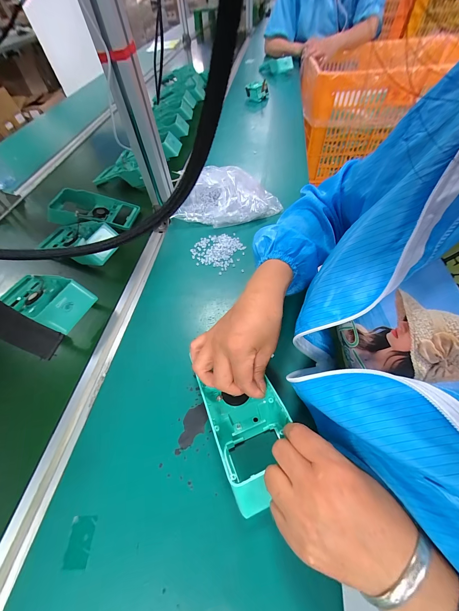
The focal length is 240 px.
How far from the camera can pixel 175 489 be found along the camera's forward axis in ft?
0.850

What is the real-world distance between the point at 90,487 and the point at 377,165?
477mm

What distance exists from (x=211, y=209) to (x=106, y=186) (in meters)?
0.349

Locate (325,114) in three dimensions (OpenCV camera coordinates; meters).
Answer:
(0.382, -0.761, 0.945)

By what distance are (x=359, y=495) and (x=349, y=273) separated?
177 millimetres

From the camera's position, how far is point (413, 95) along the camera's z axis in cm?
91.0

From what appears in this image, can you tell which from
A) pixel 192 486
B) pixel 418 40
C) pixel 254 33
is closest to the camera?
pixel 192 486

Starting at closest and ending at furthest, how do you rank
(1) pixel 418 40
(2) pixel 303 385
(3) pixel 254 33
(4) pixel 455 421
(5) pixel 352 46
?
(4) pixel 455 421
(2) pixel 303 385
(1) pixel 418 40
(5) pixel 352 46
(3) pixel 254 33

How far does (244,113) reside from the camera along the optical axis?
2.789 feet

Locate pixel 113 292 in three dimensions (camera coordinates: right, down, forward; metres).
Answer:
(-0.217, -0.025, 0.443)

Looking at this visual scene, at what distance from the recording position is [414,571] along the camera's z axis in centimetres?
15.3

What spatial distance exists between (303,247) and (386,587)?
0.953 feet

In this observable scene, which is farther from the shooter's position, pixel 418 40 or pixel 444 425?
pixel 418 40

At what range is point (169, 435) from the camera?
0.944 ft

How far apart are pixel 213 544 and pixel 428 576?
17.6 cm

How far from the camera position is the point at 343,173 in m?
0.324

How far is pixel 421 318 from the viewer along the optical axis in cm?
20.6

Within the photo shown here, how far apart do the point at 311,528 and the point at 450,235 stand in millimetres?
239

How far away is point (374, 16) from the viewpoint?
1030 millimetres

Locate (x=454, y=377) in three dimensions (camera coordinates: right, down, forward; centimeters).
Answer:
(17.2, 5.5, 18.1)

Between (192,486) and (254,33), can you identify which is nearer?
(192,486)

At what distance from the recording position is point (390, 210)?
20.4 cm

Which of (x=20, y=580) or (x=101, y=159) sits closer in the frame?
(x=20, y=580)
